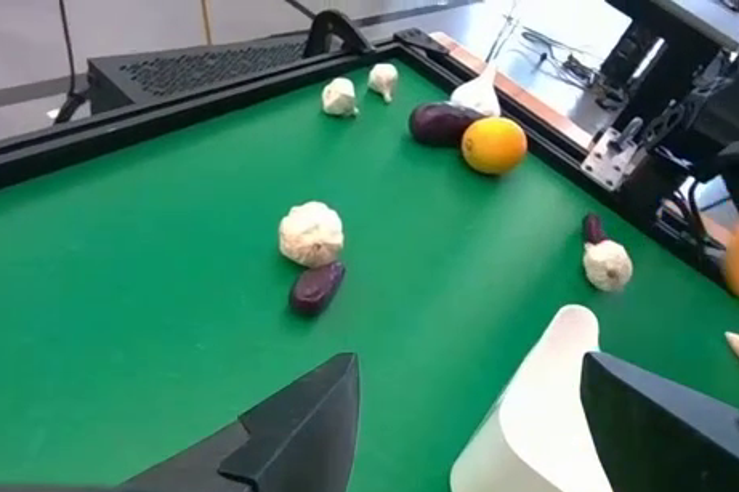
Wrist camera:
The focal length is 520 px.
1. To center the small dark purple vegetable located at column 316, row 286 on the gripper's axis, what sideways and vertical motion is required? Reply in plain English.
Move the gripper 8.2 centimetres to the left and 5.8 centimetres down.
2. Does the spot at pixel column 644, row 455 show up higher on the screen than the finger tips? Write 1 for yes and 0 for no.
0.
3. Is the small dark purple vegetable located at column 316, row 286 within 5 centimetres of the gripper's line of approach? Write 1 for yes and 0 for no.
0
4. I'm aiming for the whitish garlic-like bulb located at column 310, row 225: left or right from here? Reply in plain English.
Left, as far as I can tell.
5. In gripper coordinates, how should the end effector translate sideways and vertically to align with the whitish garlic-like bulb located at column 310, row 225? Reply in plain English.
To center the whitish garlic-like bulb located at column 310, row 225 on the tool axis, the gripper moves 8.9 centimetres to the left and 2.2 centimetres down.
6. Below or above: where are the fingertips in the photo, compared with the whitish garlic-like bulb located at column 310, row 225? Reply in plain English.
The fingertips appear below the whitish garlic-like bulb located at column 310, row 225 in the photo.
